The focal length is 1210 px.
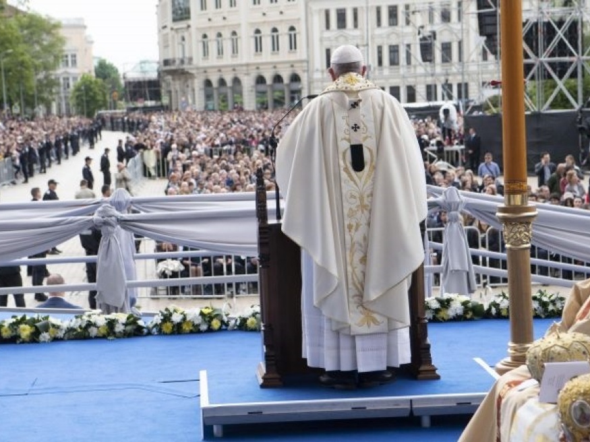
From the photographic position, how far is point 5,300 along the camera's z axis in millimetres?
14238

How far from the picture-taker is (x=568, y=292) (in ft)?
38.3

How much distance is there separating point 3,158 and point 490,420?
3626cm

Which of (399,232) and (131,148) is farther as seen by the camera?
(131,148)

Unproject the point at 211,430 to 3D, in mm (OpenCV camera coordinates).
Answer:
(-453, 1134, 6562)

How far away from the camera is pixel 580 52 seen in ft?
107

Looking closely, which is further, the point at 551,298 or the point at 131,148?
the point at 131,148

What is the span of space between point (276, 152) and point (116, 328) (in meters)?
3.04

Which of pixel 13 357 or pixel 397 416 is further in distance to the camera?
pixel 13 357

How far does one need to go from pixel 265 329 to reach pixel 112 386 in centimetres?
131

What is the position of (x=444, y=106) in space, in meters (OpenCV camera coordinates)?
(5.47, -4.18, 44.46)

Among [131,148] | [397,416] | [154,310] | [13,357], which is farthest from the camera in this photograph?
[131,148]

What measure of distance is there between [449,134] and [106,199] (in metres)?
32.5

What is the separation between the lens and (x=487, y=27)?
1070 cm

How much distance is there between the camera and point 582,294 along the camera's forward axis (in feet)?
18.7

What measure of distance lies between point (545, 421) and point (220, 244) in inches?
217

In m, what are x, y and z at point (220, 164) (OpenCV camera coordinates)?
(-1.82, -1.37, 29.47)

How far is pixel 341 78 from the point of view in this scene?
6.74 meters

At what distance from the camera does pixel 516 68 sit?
645cm

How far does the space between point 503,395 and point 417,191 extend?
1865 mm

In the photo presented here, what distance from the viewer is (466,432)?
535cm

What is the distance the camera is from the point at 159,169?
41851 millimetres

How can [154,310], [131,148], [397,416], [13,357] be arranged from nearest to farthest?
[397,416], [13,357], [154,310], [131,148]
